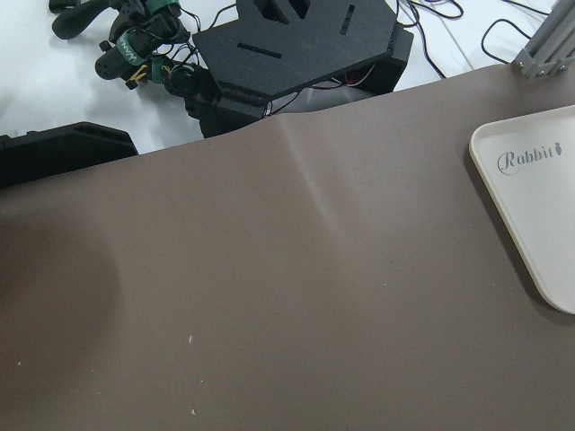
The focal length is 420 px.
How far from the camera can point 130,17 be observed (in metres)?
0.544

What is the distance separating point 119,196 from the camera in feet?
1.391

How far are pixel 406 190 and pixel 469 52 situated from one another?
0.372m

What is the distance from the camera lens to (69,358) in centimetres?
36.2

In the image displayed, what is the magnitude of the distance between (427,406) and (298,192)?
0.233 metres

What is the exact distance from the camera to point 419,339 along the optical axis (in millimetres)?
387

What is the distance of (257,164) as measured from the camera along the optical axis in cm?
44.7

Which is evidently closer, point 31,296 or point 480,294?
point 31,296

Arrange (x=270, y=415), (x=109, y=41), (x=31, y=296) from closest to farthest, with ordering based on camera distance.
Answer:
(x=270, y=415), (x=31, y=296), (x=109, y=41)

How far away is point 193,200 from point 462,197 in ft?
0.931

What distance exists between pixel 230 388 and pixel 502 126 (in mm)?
407

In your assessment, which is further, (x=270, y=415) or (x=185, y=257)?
(x=185, y=257)

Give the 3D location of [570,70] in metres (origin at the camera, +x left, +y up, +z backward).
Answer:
(-0.357, 0.187, -0.526)

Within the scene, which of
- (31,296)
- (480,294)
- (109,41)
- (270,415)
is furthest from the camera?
(109,41)

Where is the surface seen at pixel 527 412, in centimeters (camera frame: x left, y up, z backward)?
(-21.2, -17.3, -36.8)

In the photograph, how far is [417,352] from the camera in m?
0.382

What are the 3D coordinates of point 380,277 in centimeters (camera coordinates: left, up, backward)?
(-9.0, -5.8, -40.8)

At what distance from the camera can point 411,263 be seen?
16.34 inches

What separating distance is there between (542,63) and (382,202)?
0.269 meters

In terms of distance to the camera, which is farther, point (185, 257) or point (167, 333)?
point (185, 257)

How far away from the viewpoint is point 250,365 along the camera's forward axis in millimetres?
369

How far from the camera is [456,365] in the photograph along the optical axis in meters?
0.380

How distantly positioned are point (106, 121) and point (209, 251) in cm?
29.5
